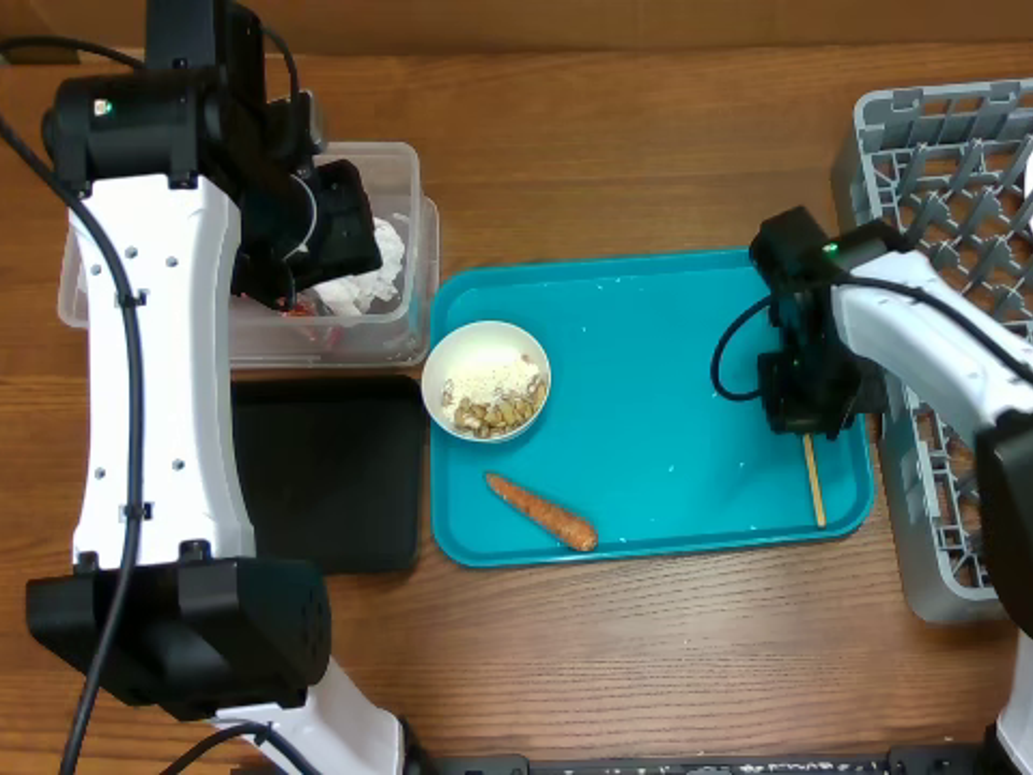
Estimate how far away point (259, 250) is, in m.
0.59
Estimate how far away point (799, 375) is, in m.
0.79
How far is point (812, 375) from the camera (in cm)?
76.8
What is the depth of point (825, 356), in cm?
73.6
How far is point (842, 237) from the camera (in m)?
0.67
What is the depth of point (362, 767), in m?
0.62
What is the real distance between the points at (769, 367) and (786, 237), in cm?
13.0
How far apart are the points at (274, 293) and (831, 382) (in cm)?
41.5
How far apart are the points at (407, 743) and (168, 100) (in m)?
0.46
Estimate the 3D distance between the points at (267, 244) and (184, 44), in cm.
11.8
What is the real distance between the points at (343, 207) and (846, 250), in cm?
33.1
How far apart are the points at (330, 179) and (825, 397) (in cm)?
40.5
